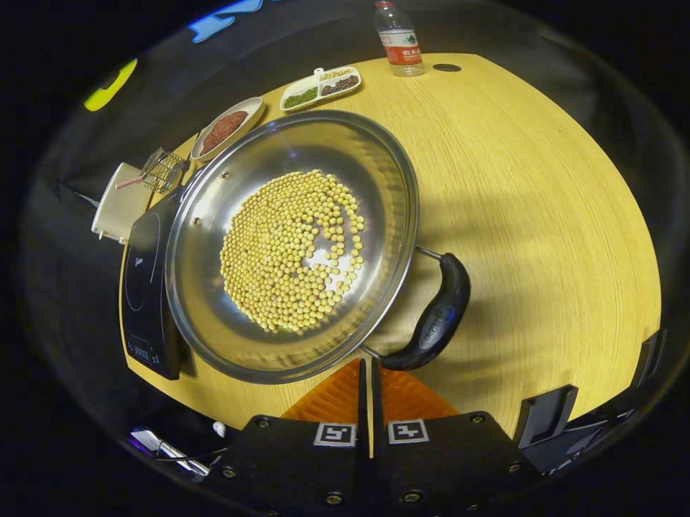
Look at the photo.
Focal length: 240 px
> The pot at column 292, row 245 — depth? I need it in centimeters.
About 22.2 centimeters
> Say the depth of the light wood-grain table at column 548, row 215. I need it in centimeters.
About 16.1 centimeters
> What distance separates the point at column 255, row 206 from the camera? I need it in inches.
About 10.0 inches
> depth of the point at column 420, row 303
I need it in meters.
About 0.185 meters
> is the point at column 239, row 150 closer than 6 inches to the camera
No
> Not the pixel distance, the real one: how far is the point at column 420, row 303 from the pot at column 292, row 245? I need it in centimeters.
About 13.5 centimeters
